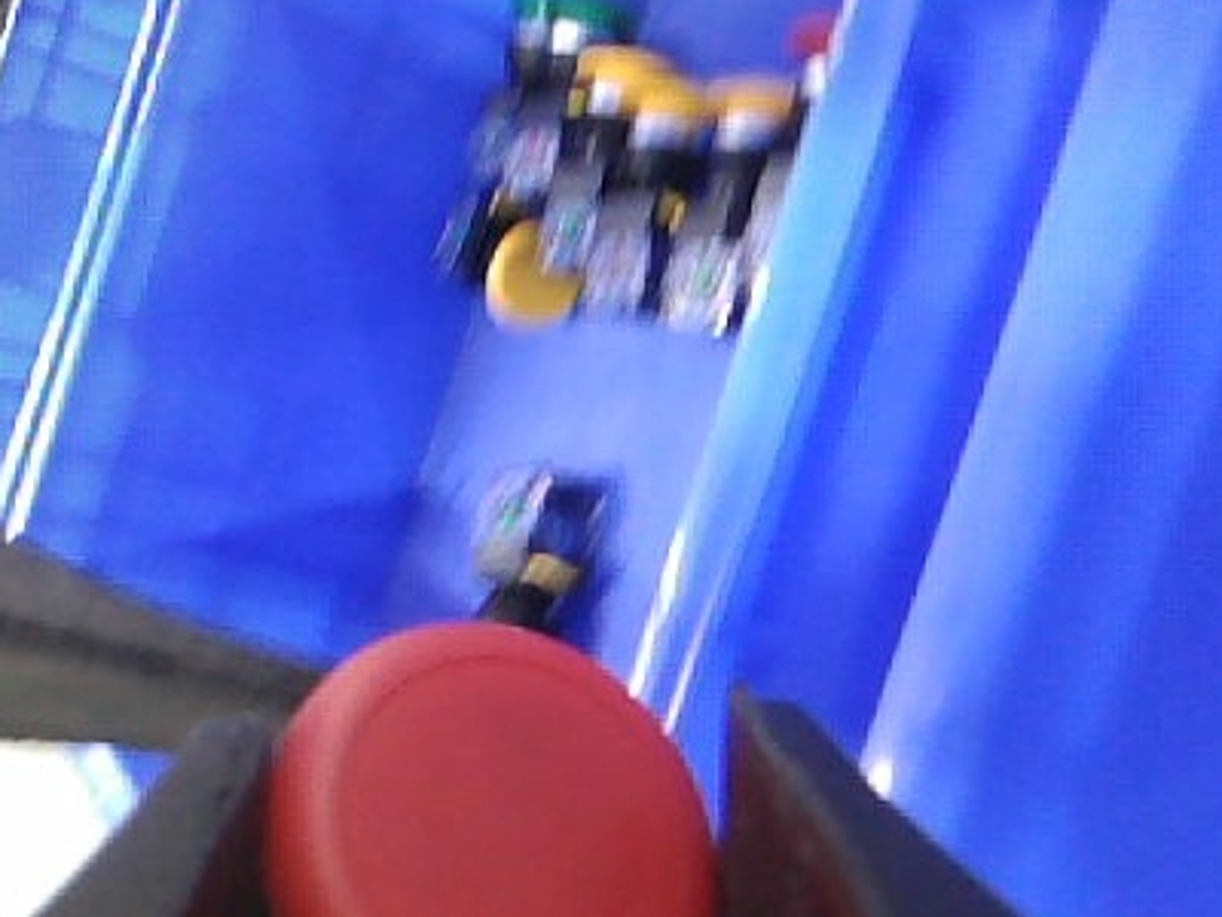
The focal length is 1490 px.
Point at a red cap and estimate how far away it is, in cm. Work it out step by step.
Pixel: (490, 839)
Edge pixels: (270, 866), (713, 866)
Apparent size = 713 − 270 = 443 px
True size ≈ 3.3 cm
Distance from the camera = focal length × true size / apparent size = 1490 × 3.3 / 443 = 11.1 cm
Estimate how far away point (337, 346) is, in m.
0.62
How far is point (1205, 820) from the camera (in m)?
0.17
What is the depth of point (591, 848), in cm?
10.9
